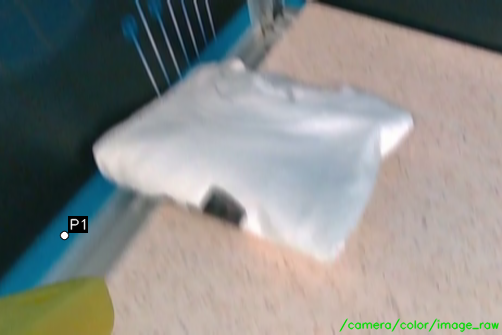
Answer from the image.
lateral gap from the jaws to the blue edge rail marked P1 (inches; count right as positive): -9
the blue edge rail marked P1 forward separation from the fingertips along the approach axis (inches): 9
